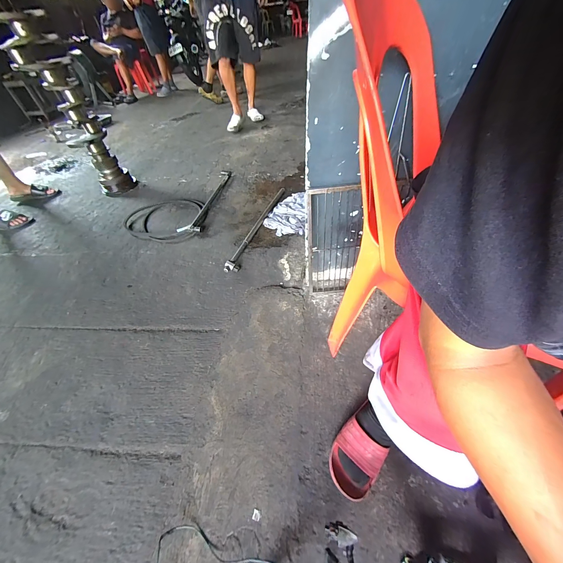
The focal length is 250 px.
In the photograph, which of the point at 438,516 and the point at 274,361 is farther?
the point at 274,361

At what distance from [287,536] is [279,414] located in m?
0.24

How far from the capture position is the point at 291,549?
51.5 cm

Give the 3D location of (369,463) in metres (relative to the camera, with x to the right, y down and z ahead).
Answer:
(0.194, 0.400, 0.549)

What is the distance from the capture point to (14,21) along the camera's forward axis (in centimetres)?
107.6

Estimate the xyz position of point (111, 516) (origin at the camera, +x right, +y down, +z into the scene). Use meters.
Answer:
(-0.450, 0.622, 0.664)

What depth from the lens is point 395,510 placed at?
0.54 metres

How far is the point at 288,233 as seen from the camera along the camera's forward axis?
1.20 metres

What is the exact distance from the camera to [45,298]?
109.6 cm

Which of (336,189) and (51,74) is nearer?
(336,189)

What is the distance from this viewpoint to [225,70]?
1845 millimetres

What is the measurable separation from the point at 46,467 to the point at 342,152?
1.22 meters

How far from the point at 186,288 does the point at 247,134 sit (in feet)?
5.39

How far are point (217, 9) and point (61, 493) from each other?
2.63 meters

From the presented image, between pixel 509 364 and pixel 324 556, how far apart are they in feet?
1.91

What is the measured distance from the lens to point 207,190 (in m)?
1.58

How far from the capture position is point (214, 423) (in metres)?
0.74

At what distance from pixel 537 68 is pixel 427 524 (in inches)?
29.50

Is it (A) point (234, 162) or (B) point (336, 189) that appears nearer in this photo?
(B) point (336, 189)

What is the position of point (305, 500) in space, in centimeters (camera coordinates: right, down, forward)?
(5.3, 49.1, 56.2)

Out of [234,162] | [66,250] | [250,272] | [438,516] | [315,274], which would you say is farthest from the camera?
[234,162]

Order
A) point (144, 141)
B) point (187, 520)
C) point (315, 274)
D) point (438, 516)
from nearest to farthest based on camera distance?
point (438, 516) < point (187, 520) < point (315, 274) < point (144, 141)

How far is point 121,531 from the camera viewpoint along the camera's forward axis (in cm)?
64.9
